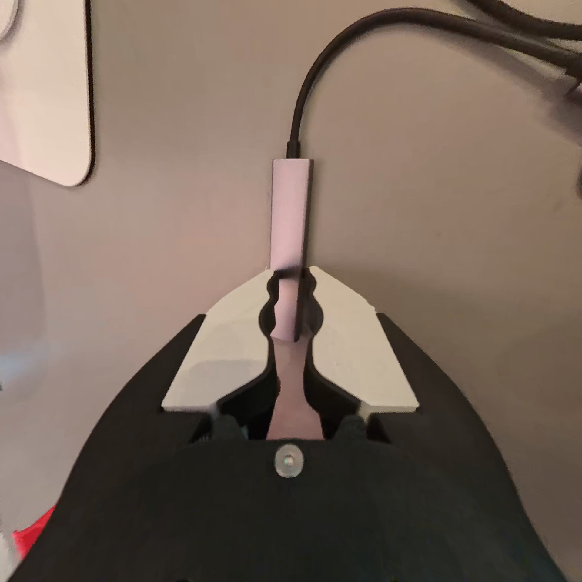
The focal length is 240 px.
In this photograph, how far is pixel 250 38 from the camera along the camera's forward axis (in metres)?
0.119

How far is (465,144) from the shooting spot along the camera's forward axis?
0.351 ft

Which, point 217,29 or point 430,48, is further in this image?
point 217,29

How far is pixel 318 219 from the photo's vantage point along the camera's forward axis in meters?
0.136

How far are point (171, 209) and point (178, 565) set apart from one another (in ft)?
0.560

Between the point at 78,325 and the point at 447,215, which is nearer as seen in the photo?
the point at 447,215

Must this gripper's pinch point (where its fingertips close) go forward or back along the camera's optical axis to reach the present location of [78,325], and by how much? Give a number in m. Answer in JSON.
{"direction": "forward", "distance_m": 0.094}

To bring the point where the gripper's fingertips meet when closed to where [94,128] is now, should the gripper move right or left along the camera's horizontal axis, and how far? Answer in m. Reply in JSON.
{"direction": "left", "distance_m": 0.130}

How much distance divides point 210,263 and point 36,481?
576 millimetres

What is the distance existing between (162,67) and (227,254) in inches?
4.23

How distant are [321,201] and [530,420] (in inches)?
6.55

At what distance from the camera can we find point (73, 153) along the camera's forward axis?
0.168 m

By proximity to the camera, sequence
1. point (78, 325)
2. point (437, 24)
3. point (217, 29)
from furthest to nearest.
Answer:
point (78, 325), point (217, 29), point (437, 24)

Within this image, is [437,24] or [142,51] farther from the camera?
[142,51]

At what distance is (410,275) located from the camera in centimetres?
13.1

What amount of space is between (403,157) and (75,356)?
33.9 centimetres

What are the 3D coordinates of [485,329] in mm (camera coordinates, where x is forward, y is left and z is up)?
(128, -102, -20)

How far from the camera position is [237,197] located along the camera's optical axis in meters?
0.147

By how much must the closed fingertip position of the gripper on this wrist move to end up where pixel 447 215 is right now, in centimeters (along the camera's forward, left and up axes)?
(-2.5, -7.5, 2.6)

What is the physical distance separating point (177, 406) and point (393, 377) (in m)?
0.059

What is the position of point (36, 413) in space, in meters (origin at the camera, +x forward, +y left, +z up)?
(0.329, 0.343, -0.165)

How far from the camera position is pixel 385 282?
0.136 metres

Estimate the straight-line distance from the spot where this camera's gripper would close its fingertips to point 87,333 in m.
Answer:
0.226

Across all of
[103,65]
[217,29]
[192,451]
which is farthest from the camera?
[103,65]

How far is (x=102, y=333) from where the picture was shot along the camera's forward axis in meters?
0.229

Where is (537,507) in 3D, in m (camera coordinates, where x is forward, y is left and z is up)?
(0.149, -0.150, -0.132)

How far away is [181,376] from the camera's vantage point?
7.0 cm
